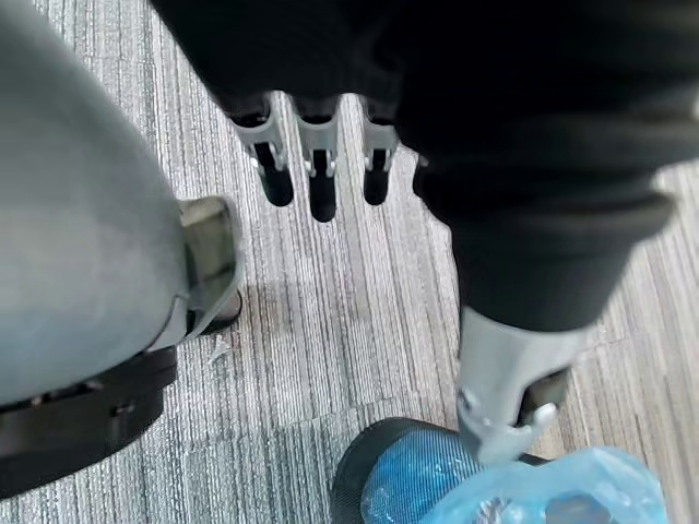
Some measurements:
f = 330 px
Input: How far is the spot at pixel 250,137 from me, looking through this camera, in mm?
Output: 138 millimeters
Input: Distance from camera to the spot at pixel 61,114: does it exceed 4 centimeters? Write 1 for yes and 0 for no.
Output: 1
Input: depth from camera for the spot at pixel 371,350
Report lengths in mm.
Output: 448 millimeters
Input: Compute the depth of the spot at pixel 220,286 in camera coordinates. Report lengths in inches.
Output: 4.5 inches
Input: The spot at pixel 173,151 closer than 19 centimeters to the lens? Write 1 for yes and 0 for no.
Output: 0
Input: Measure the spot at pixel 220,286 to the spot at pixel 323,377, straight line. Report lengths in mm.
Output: 329 millimeters
